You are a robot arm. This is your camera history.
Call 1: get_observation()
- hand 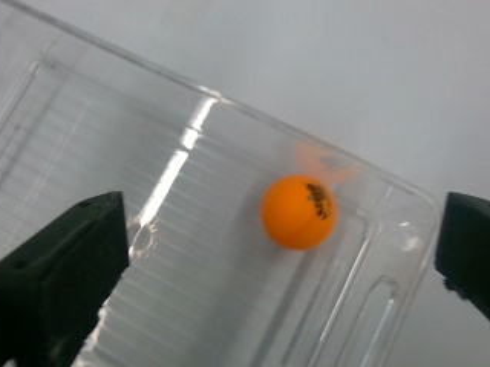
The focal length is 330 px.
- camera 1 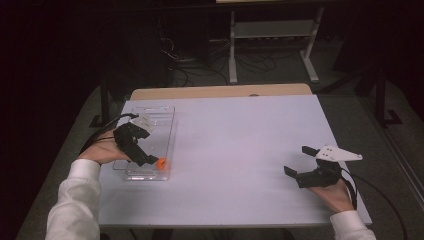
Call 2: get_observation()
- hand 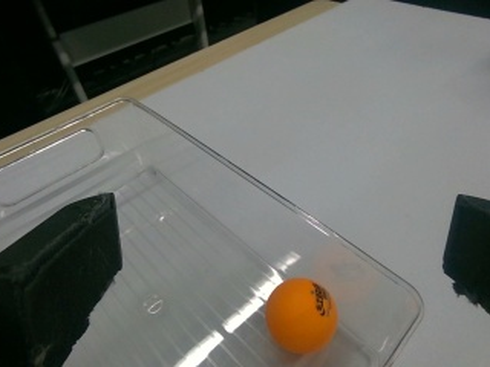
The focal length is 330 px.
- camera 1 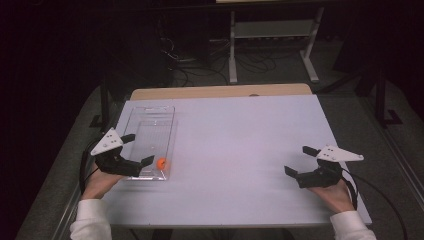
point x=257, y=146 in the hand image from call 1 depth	0.214 meters
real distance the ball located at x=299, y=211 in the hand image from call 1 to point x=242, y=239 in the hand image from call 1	0.056 meters
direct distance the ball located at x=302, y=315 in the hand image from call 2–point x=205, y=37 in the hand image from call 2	1.947 meters
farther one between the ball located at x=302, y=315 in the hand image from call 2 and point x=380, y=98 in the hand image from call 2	point x=380, y=98 in the hand image from call 2
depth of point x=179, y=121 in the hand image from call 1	0.221 meters
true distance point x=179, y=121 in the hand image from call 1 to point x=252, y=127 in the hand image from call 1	0.048 meters
